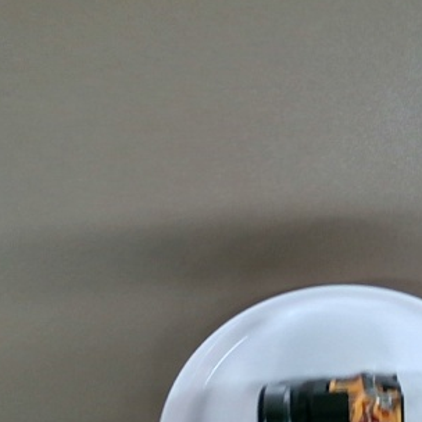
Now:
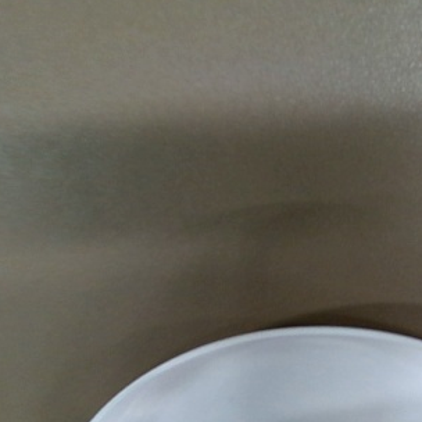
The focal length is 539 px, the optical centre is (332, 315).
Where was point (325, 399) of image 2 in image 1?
[347, 331]
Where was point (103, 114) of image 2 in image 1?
[225, 170]
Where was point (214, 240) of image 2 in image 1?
[284, 239]
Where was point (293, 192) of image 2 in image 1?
[329, 211]
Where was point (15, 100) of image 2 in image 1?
[178, 163]
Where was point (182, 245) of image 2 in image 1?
[266, 242]
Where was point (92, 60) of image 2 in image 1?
[221, 142]
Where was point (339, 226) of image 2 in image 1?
[354, 230]
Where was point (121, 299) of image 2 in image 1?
[228, 274]
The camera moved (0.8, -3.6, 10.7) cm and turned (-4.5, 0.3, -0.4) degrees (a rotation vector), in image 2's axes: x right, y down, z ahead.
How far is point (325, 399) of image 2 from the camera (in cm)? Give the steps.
Match in image 1: (347, 331)
Lens distortion: small
Corrected for the turn = (347, 331) rotated by (4.5, -0.3, 0.4) degrees = (344, 289)
Disparity in y = 289 - 399 = -110 px
Pixels from centre = 289 - 315 = -26 px
Depth = (focal length * move down - pixels from centre * move ahead) / disparity = (539 * (-3.6) - (-26) * 10.7) / (-110) = (-1940.4 - (-278.2)) / (-110) = -1662.2 / (-110) = 15.1 cm
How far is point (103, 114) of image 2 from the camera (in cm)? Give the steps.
Match in image 1: (225, 170)
Lens distortion: small
Corrected for the turn = (225, 170) rotated by (4.5, -0.3, 0.4) degrees = (221, 123)
Disparity in x = 221 - 103 = 118 px
Pixels from centre = 221 - 332 = -111 px
Depth = (focal length * move right - pixels from centre * move ahead) / disparity = (539 * 0.8 - (-111) * 10.7) / 118 = (431.2 - (-1187.7)) / 118 = 1618.9 / 118 = 13.7 cm
